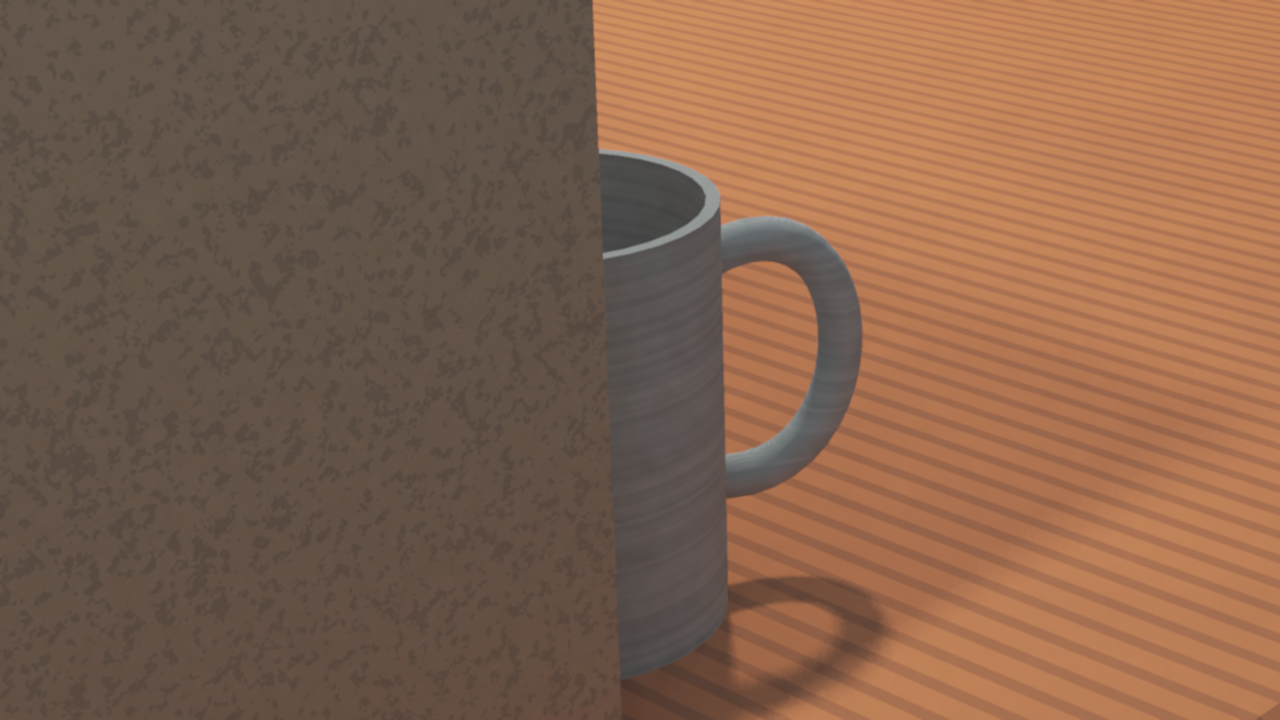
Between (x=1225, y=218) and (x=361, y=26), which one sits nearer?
(x=361, y=26)

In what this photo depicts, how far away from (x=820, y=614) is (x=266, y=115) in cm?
20.8

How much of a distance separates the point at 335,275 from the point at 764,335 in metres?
0.309

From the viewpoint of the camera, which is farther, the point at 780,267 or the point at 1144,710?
the point at 780,267

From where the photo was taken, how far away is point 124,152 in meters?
0.346

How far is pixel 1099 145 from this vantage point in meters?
0.828

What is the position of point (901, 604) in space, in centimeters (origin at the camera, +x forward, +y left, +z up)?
(52.2, -5.7, -5.4)

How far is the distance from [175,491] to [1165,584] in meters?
0.248

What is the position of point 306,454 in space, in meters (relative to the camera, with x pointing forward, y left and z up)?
(0.381, 0.053, -0.015)

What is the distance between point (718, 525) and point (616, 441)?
0.043 m

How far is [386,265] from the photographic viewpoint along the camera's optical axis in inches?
15.00

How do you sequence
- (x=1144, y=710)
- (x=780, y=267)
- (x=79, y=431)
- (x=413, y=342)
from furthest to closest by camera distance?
(x=780, y=267)
(x=1144, y=710)
(x=413, y=342)
(x=79, y=431)

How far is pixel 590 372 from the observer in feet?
1.362

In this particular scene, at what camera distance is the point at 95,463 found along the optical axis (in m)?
0.357

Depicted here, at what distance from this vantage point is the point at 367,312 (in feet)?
1.251

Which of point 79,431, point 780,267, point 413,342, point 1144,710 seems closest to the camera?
point 79,431

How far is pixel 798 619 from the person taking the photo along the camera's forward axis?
518 mm

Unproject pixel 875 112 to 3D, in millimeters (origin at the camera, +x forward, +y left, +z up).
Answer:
(875, -86, 91)

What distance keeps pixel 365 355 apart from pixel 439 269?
1.9cm

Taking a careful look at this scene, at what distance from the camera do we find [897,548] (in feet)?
1.796

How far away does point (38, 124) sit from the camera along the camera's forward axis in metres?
0.336

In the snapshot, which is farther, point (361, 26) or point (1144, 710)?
point (1144, 710)
